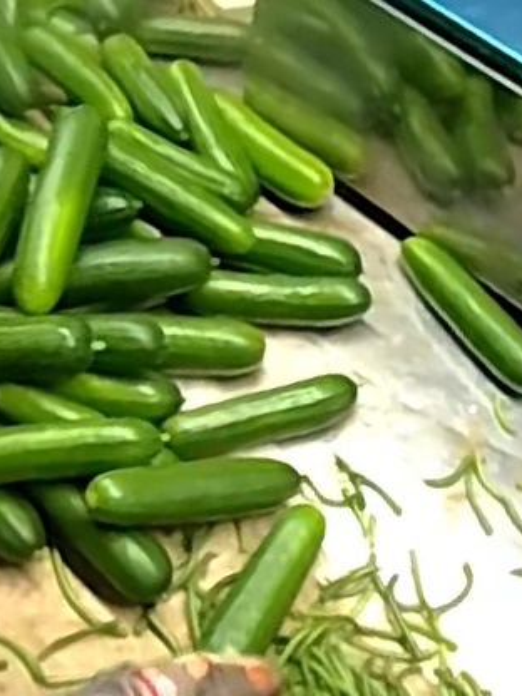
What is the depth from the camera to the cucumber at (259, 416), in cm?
57.3
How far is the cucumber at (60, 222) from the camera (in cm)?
57.0
